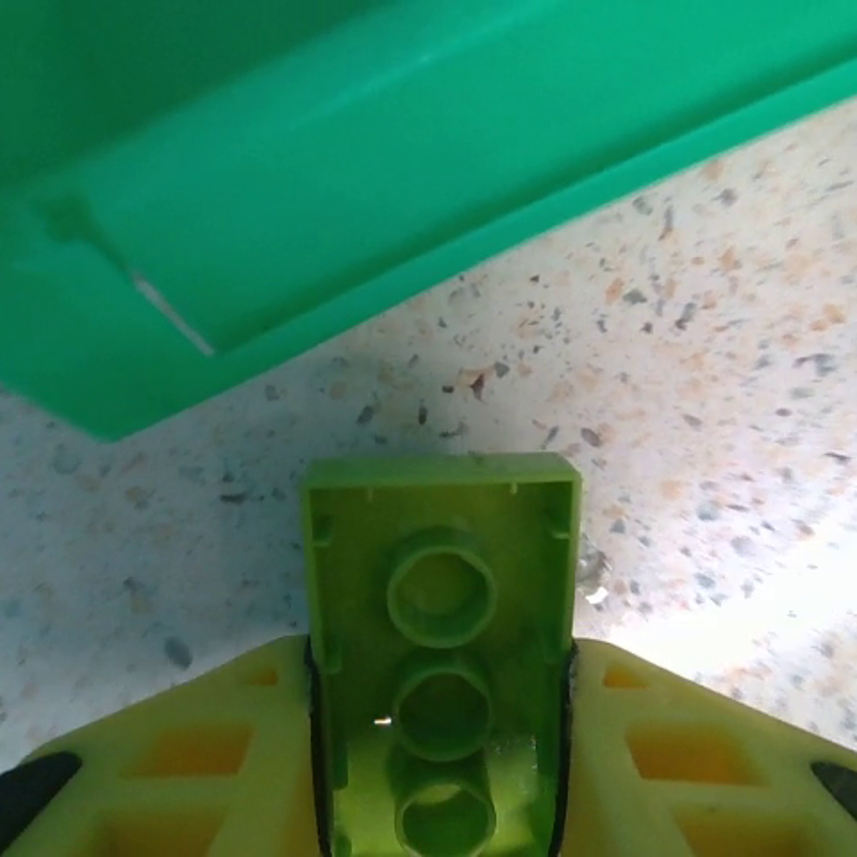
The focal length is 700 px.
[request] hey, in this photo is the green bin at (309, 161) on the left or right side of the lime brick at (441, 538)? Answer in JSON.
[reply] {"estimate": "left"}
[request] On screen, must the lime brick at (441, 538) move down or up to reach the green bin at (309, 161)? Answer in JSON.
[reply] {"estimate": "up"}
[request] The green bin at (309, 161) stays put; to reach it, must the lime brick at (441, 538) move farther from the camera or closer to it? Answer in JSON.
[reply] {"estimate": "closer"}
